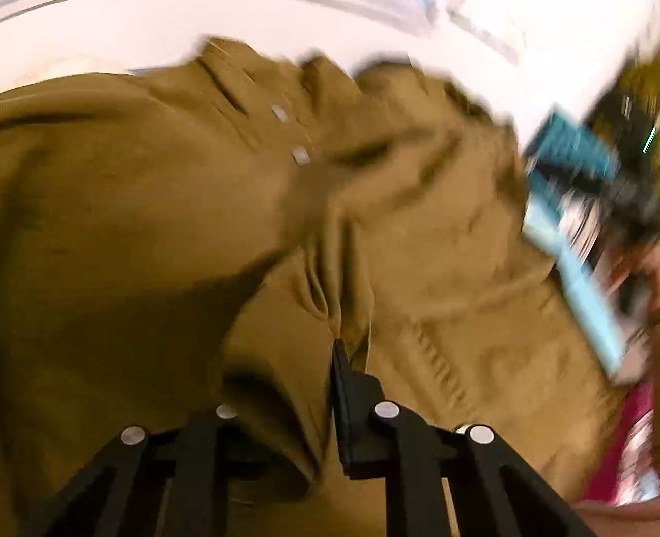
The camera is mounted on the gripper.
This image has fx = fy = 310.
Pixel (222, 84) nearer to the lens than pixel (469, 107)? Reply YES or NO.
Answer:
YES
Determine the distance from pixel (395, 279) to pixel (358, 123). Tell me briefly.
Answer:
17.7 cm or so.
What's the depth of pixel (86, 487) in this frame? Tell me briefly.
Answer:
3.8 cm.
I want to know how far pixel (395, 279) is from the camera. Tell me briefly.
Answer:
22.8 cm, roughly.
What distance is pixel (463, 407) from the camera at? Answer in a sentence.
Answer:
The depth is 19.1 cm.
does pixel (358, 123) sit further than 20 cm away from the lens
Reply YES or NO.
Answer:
YES
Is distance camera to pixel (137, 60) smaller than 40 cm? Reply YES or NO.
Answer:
YES
